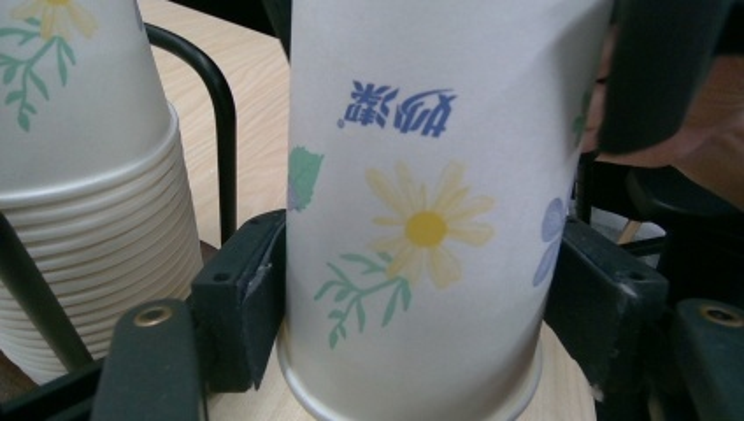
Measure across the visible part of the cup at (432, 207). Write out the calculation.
Actual size ~ 4.7 cm
Endpoints: (289, 202), (566, 213)
Apparent size = sqrt((566 - 289)**2 + (213 - 202)**2) = 277 px
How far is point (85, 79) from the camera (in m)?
0.085
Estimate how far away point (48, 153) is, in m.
0.086
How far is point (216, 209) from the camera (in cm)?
25.3
